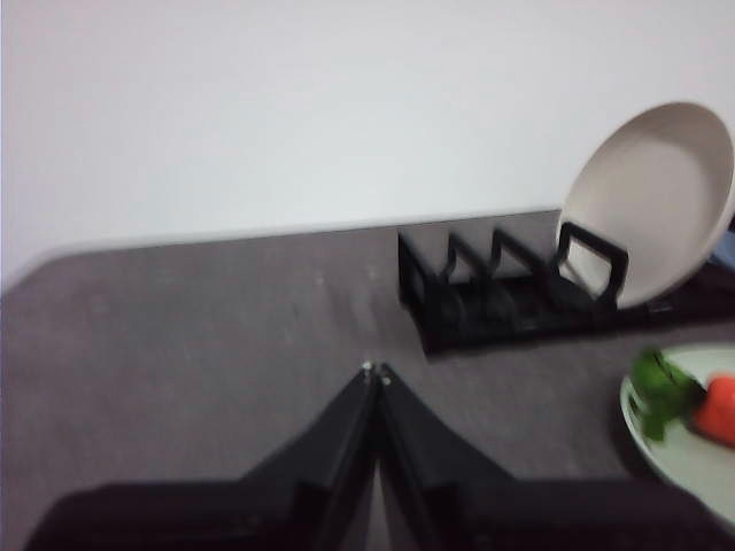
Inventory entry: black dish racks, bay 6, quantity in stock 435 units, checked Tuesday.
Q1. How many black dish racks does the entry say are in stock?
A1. 435 units

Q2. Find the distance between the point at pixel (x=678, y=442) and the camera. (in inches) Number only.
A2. 13

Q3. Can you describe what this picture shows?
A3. A robot gripper is over a dark grey surface with a black rack holding a pale plate, and at the right is another pale plate with green and orange-red items on it.

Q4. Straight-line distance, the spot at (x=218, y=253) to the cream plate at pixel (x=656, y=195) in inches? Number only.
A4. 21

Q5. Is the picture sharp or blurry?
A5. Somewhat blurry

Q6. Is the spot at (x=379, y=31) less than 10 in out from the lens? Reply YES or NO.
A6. NO.

